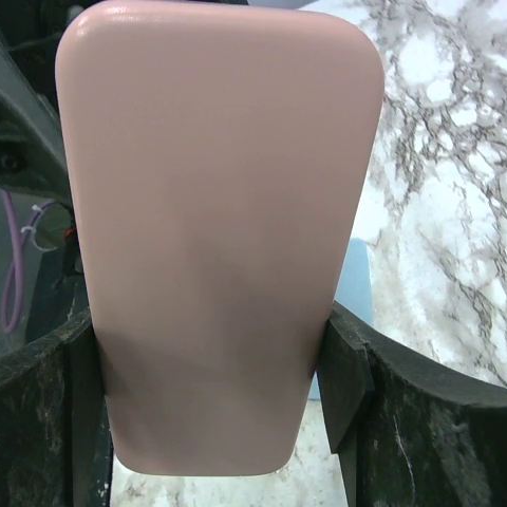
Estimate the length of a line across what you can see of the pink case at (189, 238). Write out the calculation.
Actual span ≈ 6.5 cm
Endpoints: (80, 235), (346, 244)
Span in the image = √((346 − 80)² + (244 − 235)²) = 266 px
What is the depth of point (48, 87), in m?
0.184
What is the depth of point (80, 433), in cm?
10.9
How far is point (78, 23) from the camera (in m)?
0.077
